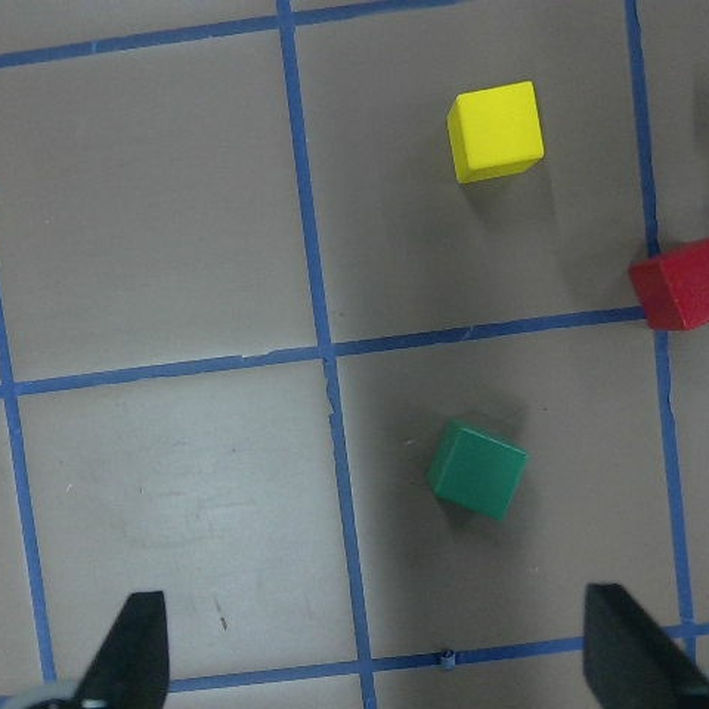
what sideways move puts the gripper in line with the red block at (689, 287), in mm? Roughly is fine. Answer: Right by 226 mm
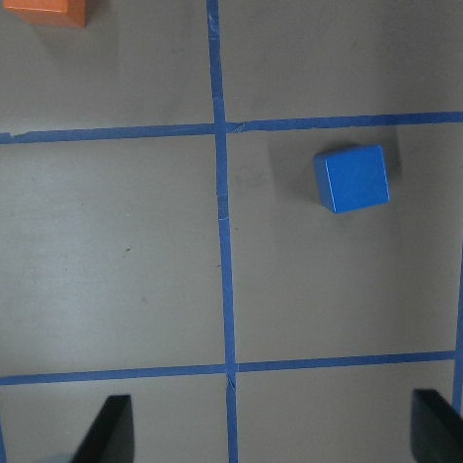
what sideways move puts the gripper in line with the blue block, in mm? Roughly is fine. Answer: Right by 86 mm
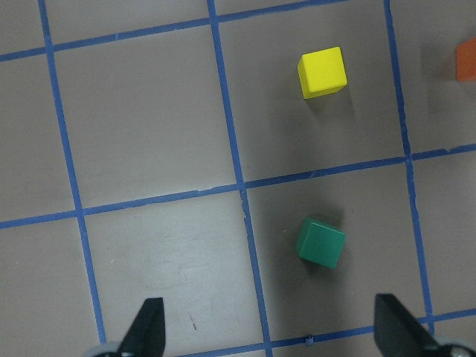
what sideways move puts the gripper in line with the green block at (320, 245), in mm? Roughly is fine. Answer: Right by 89 mm
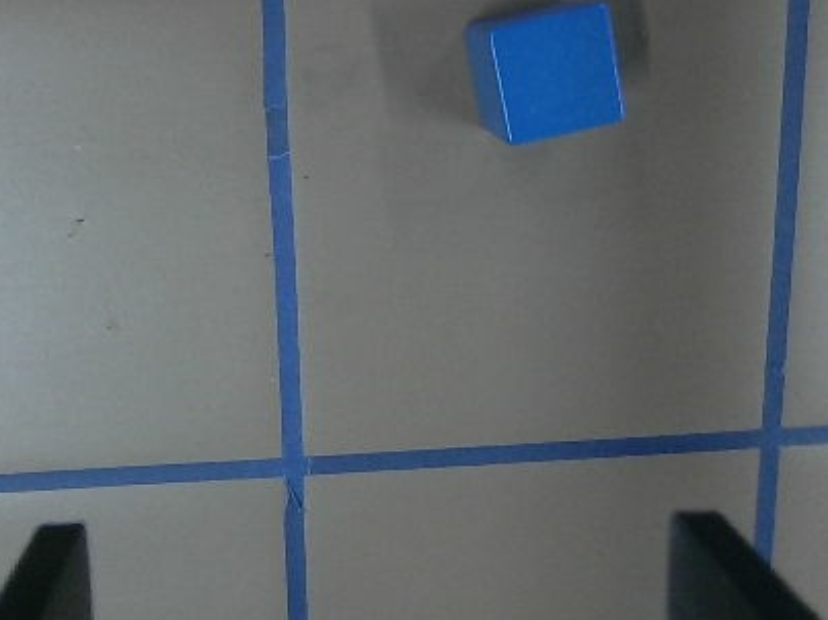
what sideways move puts the gripper in line with the blue block, in mm? Roughly is fine. Answer: Right by 86 mm
